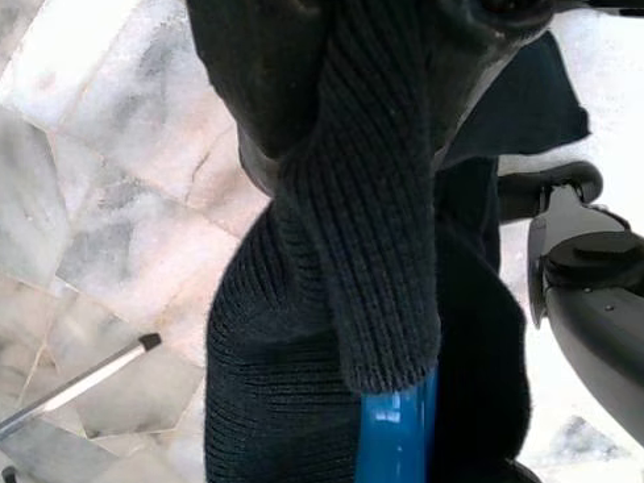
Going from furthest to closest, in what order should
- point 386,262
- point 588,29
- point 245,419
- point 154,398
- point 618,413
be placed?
point 154,398
point 588,29
point 618,413
point 245,419
point 386,262

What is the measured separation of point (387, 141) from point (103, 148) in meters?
0.850

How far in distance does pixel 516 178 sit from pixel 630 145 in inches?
5.94

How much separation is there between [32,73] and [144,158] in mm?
217

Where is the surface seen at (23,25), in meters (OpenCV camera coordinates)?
(-0.454, -0.328, 0.770)

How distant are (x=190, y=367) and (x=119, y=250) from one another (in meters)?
0.244

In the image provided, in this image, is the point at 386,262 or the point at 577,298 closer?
the point at 386,262

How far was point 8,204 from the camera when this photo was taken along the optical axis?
34.59 inches

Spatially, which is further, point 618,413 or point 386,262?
point 618,413

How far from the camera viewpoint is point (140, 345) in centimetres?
90.9

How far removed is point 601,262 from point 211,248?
60.7 centimetres

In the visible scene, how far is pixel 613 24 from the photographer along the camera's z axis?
0.652m

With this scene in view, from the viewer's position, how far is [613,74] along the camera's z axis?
26.40 inches

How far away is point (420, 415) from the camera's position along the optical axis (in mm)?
101

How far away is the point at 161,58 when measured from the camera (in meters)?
0.757

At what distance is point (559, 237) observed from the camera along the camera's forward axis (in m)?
0.454

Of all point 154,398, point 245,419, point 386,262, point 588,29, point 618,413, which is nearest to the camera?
point 386,262

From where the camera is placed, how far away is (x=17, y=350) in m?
0.986

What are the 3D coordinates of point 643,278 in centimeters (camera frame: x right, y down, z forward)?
(22.2, 2.5, 36.8)

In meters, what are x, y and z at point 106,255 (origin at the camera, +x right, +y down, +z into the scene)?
(-0.369, 0.025, 0.883)

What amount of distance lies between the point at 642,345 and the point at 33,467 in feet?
3.940

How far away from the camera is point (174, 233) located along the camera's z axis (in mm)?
851

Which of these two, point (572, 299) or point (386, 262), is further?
point (572, 299)
